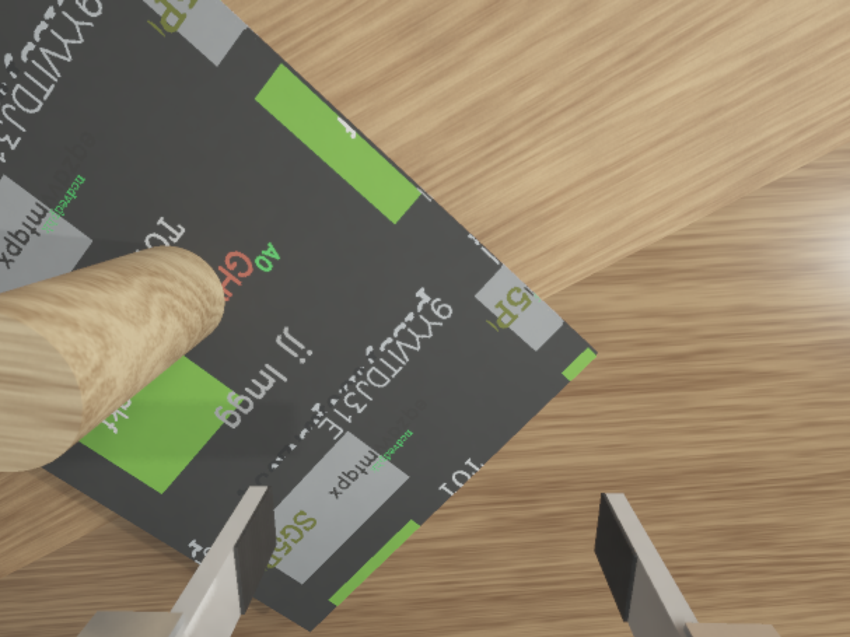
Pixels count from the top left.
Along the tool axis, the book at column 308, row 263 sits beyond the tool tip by 4.5cm.
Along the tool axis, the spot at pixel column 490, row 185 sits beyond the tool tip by 5.9cm.
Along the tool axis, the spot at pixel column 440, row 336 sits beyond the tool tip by 4.7cm.
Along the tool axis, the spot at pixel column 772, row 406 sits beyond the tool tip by 6.7cm.
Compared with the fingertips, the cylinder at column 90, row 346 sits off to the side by 6.2cm left.
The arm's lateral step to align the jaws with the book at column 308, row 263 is 3.9cm left.
